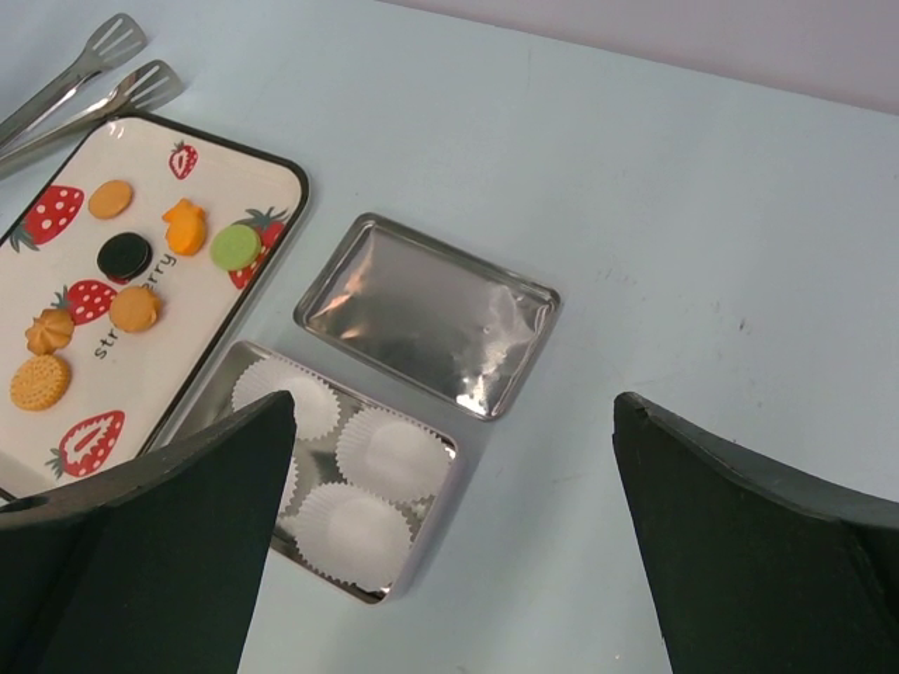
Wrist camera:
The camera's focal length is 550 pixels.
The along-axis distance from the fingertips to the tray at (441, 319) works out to 8 inches.
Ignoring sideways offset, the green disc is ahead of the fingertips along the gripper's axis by 11 inches.
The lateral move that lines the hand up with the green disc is 8 inches to the left.
